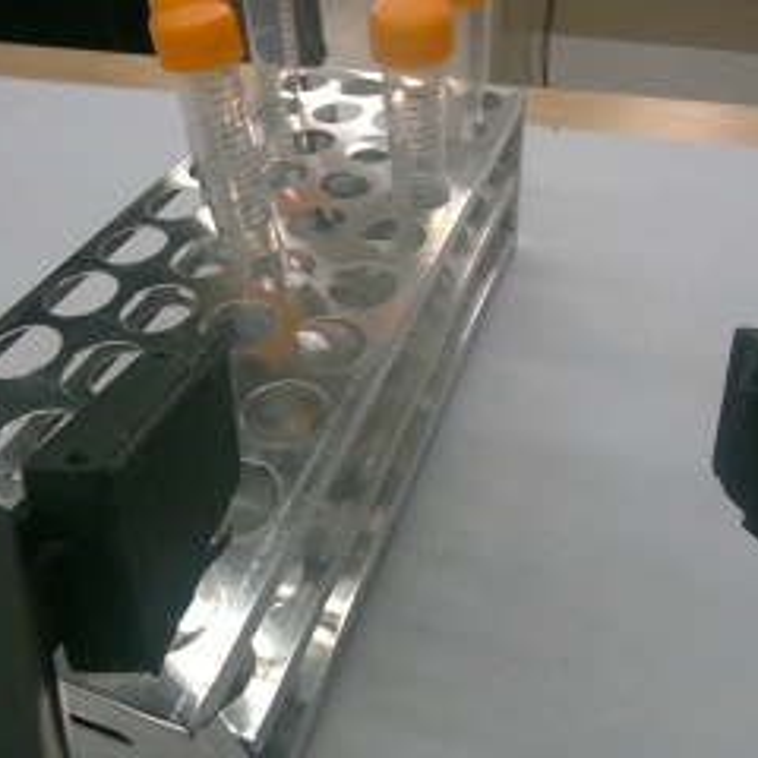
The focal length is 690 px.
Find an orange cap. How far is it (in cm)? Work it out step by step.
Position in the image: (427, 52)
Edge pixels: (371, 34), (453, 34)
Apparent size = 453 - 371 = 82 px
True size ≈ 2.0 cm
Distance = focal length * true size / apparent size = 690 * 2.0 / 82 = 16.8 cm
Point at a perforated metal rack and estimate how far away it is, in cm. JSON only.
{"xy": [348, 314], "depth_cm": 17.3}
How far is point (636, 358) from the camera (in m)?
0.267
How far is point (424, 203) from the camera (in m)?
0.206
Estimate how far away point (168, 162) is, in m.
0.384
